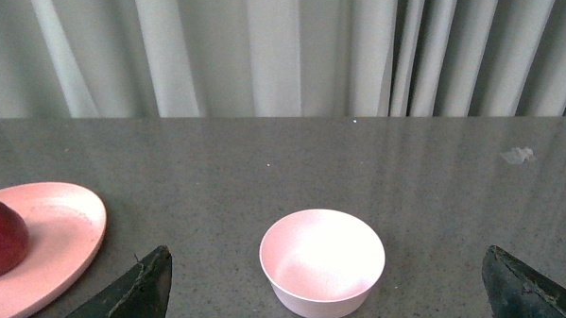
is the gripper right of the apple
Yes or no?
yes
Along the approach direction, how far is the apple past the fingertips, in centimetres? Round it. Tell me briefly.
23 centimetres in the pointing direction.
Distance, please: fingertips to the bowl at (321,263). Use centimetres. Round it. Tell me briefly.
Something like 32 centimetres.
